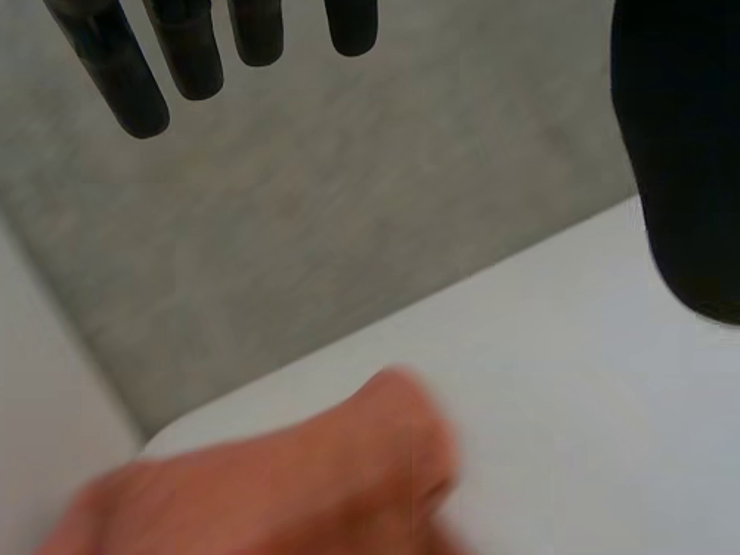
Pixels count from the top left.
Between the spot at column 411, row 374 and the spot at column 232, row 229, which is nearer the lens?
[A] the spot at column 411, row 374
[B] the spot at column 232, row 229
A

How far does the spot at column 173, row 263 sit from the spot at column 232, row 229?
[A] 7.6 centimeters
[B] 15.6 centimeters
A

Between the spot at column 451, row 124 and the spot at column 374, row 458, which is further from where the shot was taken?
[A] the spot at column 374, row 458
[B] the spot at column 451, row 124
B

